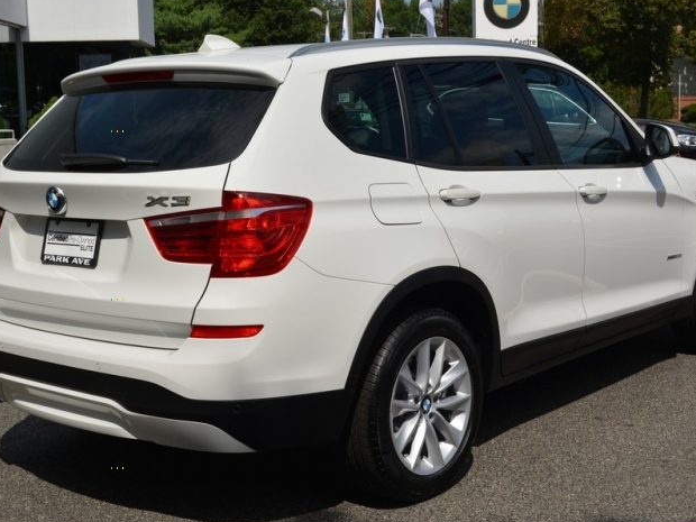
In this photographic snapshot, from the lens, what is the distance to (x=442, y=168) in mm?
4460

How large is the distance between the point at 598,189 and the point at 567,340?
0.81 metres

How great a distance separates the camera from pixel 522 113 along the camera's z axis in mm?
5100

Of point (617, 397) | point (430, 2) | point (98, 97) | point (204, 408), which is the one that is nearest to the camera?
point (204, 408)

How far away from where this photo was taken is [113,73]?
438cm

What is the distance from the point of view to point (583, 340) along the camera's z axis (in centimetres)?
530

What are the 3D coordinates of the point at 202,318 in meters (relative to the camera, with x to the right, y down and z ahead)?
(-0.52, 0.20, 3.69)

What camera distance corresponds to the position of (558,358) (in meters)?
5.17

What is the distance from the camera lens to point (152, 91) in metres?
4.24

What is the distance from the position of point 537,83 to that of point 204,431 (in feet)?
8.64

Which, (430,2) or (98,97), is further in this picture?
(430,2)

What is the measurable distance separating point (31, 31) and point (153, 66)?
22.6 metres

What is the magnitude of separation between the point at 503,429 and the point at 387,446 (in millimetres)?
1346

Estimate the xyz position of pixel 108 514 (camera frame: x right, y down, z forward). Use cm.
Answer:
(-98, 103, 425)

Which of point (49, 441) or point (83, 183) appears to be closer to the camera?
point (83, 183)

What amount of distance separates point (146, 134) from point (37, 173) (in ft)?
1.78

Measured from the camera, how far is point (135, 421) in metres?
3.82

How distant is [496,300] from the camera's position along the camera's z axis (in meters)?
4.64

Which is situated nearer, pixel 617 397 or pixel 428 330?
pixel 428 330

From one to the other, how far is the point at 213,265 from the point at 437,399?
1.24 meters

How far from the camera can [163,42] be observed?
190 feet

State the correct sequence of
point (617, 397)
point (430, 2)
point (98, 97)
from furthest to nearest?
1. point (430, 2)
2. point (617, 397)
3. point (98, 97)

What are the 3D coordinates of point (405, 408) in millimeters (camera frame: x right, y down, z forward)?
(236, 600, 4257)
